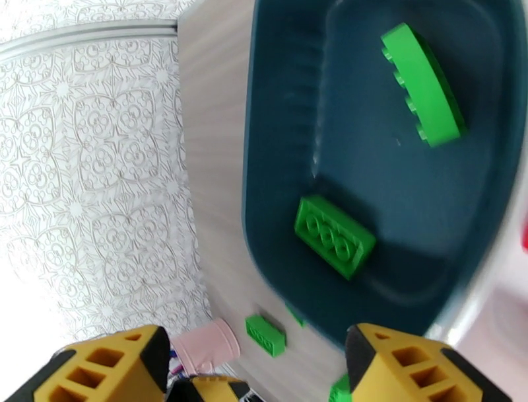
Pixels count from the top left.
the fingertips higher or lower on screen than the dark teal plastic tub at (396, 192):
lower
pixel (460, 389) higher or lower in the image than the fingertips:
lower
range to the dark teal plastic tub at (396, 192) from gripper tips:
13 centimetres
